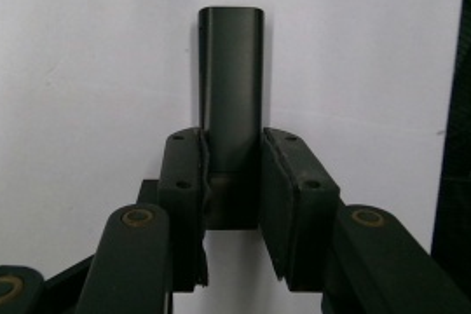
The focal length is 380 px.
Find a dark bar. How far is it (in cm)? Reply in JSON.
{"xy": [229, 25], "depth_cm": 9.4}
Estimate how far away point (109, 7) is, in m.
0.11
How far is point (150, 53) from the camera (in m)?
0.11
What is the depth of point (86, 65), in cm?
11.2
